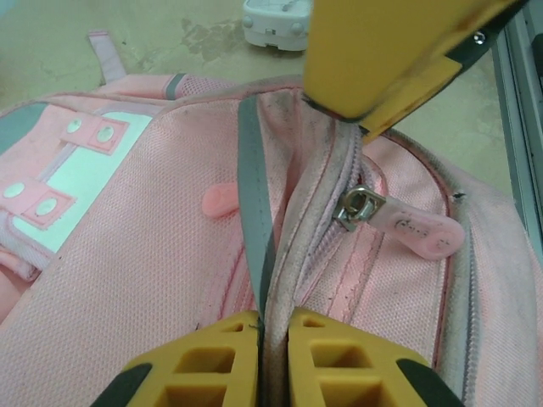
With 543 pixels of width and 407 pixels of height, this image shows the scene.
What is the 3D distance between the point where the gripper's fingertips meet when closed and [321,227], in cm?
3.1

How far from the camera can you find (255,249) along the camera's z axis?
0.310 ft

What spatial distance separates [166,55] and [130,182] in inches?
12.22

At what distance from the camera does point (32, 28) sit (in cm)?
48.3

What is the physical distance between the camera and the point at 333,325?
7.8 centimetres

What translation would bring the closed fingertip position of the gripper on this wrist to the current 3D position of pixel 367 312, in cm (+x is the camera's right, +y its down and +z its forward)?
(3.2, 0.3, 2.0)

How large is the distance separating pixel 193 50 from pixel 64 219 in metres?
0.312

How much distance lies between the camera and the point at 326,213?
9.5 cm

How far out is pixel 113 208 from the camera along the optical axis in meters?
0.162

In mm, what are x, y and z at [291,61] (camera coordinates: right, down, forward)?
(27, -166, 387)

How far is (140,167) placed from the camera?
17.1 cm

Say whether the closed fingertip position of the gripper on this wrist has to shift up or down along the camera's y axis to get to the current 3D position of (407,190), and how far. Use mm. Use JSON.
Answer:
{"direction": "up", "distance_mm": 40}

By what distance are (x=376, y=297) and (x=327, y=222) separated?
40 millimetres

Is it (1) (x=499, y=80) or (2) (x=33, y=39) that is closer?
(1) (x=499, y=80)

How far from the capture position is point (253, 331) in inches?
3.00

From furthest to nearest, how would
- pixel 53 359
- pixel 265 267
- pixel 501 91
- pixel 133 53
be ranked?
pixel 133 53 → pixel 501 91 → pixel 53 359 → pixel 265 267

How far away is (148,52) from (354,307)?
1.399ft

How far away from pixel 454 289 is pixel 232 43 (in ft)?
1.309

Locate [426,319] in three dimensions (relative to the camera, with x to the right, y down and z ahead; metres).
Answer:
(0.053, 0.039, 0.110)

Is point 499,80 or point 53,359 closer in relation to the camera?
point 53,359

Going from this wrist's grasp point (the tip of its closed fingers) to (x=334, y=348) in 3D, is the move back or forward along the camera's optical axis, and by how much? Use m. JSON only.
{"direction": "back", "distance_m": 0.022}

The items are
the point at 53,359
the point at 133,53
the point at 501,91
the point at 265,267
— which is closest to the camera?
the point at 265,267

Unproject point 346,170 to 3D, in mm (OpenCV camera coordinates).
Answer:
(24, -10, 101)

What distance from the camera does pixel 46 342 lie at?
132 millimetres

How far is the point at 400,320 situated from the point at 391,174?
0.204 ft

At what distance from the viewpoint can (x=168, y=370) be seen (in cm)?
6.2

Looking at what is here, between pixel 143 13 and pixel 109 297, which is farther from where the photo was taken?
pixel 143 13
